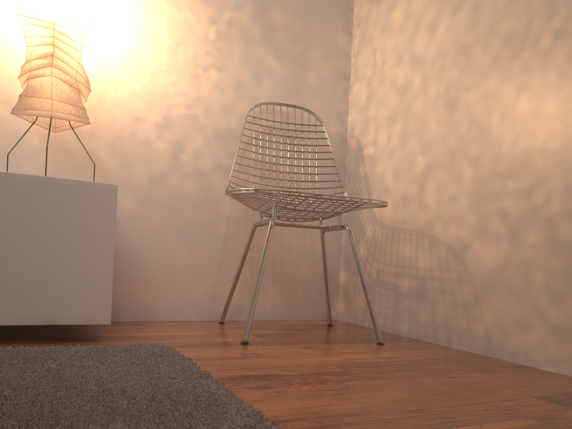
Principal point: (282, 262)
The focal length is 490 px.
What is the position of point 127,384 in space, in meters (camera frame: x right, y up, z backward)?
(-0.28, -0.22, -0.88)

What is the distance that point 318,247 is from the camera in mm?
2177

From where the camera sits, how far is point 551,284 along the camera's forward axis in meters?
1.31

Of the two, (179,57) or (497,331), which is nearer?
(497,331)

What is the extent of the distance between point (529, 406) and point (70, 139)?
1611mm

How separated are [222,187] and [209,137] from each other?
0.20 m

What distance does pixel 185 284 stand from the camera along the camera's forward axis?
1.92 meters

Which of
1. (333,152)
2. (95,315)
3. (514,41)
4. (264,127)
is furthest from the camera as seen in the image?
(333,152)

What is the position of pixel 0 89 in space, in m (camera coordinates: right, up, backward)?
(-0.93, 0.57, -1.63)

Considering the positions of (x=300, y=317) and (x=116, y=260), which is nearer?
(x=116, y=260)

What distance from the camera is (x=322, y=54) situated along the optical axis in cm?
216

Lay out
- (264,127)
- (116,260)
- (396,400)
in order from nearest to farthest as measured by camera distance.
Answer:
(396,400) < (116,260) < (264,127)

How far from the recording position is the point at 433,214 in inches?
67.5

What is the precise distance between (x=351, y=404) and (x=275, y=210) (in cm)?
86

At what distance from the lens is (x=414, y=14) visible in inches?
73.0

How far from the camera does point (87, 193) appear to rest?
4.38ft

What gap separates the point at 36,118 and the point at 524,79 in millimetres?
1462

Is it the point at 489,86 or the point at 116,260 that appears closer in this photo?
the point at 489,86

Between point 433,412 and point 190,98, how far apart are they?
1510mm

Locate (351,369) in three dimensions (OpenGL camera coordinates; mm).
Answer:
(167, -259, -1192)

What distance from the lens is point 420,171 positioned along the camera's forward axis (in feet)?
5.86

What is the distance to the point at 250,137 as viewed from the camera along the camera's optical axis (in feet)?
6.33

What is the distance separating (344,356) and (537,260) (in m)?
0.59
